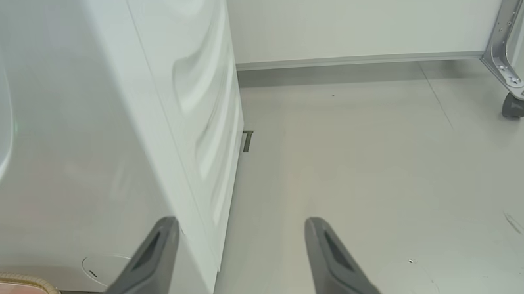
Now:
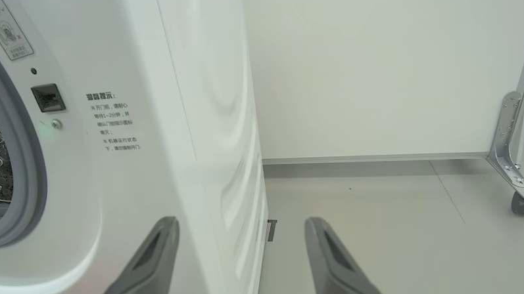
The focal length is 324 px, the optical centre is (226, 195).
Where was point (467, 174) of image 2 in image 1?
[458, 78]
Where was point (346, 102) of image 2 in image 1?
out of view
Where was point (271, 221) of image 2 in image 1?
[246, 132]
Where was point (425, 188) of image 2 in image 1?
[413, 93]
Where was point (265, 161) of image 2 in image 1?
[240, 66]
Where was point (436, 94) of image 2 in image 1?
out of view
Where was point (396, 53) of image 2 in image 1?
out of view
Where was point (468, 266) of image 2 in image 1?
[452, 169]
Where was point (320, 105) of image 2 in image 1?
out of view
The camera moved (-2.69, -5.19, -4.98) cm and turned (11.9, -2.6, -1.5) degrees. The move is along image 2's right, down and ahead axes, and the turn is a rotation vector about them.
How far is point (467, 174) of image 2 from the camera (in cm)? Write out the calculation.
Same point in image 1: (458, 78)
Lens distortion: too large to triangulate
Depth ≈ 81.7 cm
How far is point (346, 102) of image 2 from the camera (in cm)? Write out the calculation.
Same point in image 1: out of view, so can't triangulate
Depth ≈ 75.7 cm
